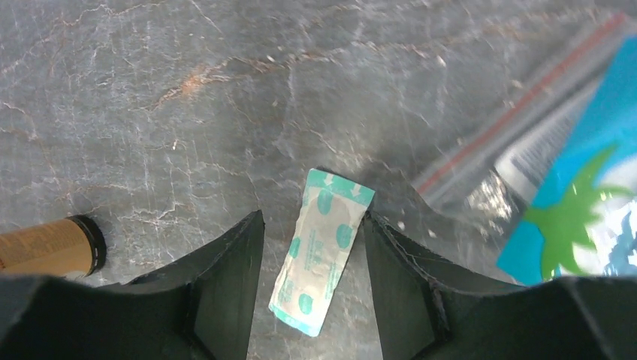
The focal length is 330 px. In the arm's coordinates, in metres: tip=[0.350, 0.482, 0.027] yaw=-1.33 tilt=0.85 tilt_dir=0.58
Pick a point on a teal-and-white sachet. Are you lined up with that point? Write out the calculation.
Teal-and-white sachet: at (337, 200)
Spot straight below the gripper: (322, 212)
Offset right in the image: about 0.008 m
Offset up in the image: about 0.006 m
Image right, in the arm's axes = (cos(yaw), sin(yaw)) = (cos(-1.33), sin(-1.33)) = (0.238, -0.971)
Image up, in the arm's axes = (-sin(yaw), cos(yaw)) = (0.971, 0.238)
Move = offset right * image right + offset up * image up = 0.008 * (0.238, -0.971) + 0.006 * (0.971, 0.238) = (0.008, -0.006) m
Goal = tip + move = (0.350, 0.482) + (0.008, -0.006) = (0.358, 0.476) m
Distance to move = sqrt(0.008^2 + (-0.006)^2) = 0.010 m
Lined up (within 0.02 m)? 0.010 < 0.02, so yes
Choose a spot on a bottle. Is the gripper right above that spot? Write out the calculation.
Bottle: at (58, 247)
Spot straight below the gripper: (322, 212)
Offset right in the image: about -0.169 m
Offset up in the image: about -0.031 m
Image right, in the arm's axes = (cos(yaw), sin(yaw)) = (cos(-1.33), sin(-1.33)) = (0.238, -0.971)
Image up, in the arm's axes = (-sin(yaw), cos(yaw)) = (0.971, 0.238)
Move = offset right * image right + offset up * image up = -0.169 * (0.238, -0.971) + (-0.031) * (0.971, 0.238) = (-0.070, 0.157) m
Goal = tip + move = (0.350, 0.482) + (-0.070, 0.157) = (0.280, 0.639) m
Distance to move = sqrt((-0.070)^2 + 0.157^2) = 0.172 m
Lined up (within 0.02 m)? 0.172 >= 0.02, so no
